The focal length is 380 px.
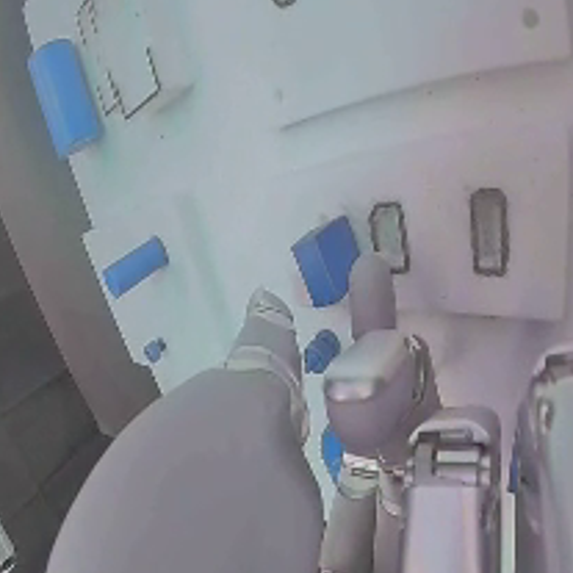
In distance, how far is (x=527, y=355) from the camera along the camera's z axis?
124 mm

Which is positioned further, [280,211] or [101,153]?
[101,153]

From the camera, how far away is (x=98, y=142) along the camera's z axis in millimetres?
251

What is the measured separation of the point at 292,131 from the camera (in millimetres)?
152

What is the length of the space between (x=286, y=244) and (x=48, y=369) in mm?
1161

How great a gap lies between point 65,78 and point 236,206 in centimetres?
14.7

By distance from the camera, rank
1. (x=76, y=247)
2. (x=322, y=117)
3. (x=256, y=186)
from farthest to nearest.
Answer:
(x=76, y=247) > (x=256, y=186) > (x=322, y=117)

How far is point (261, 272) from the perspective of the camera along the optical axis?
7.70 inches

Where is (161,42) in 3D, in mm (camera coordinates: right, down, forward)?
(-58, -93, 162)

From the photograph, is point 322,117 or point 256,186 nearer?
point 322,117

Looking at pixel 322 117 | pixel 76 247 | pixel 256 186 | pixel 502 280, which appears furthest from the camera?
pixel 76 247

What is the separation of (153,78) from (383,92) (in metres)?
0.106

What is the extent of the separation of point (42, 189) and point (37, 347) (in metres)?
0.828

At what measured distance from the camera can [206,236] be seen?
0.701ft

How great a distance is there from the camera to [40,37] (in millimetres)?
252

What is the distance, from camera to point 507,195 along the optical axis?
0.344 ft

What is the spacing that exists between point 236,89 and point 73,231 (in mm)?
281

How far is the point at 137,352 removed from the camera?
1.042ft

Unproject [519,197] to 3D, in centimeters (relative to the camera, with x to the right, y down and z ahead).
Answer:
(7.1, -2.5, 10.3)

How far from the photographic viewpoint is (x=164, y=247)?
0.225 m

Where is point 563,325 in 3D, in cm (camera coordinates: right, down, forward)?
(9.8, 0.7, 11.1)

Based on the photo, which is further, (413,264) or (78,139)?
(78,139)

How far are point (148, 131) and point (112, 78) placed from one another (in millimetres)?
33
